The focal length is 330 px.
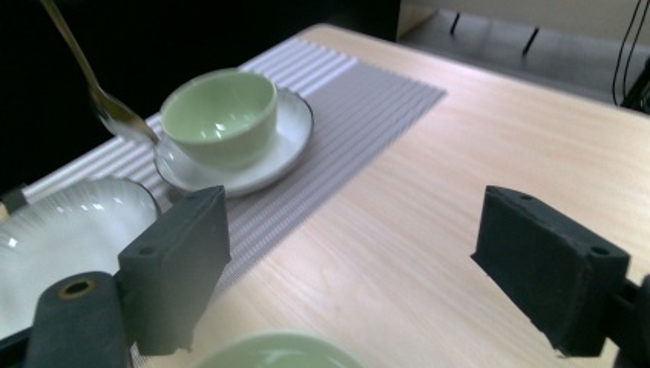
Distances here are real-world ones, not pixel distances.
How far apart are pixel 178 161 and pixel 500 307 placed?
13.64 inches

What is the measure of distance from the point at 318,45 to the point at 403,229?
38.5cm

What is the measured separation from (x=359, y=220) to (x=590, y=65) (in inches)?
68.88

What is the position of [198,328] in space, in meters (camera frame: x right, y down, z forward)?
(-0.098, 0.114, 0.259)

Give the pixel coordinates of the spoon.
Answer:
[115, 115]

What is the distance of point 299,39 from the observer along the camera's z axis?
1.906ft

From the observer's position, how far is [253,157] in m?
0.355

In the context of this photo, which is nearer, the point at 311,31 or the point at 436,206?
the point at 436,206

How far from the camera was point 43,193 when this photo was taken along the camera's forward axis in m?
0.395

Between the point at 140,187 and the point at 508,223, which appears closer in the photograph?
the point at 508,223

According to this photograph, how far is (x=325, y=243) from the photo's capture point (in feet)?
0.979

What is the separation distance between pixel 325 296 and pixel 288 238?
67mm

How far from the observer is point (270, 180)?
33.0cm

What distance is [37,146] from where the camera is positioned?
1.037m

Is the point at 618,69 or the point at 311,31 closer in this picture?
the point at 311,31

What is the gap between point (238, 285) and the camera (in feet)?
0.923

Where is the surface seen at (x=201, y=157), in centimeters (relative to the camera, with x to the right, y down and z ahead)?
(-12.1, -2.5, 32.8)

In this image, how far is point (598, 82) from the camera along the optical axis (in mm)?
1405
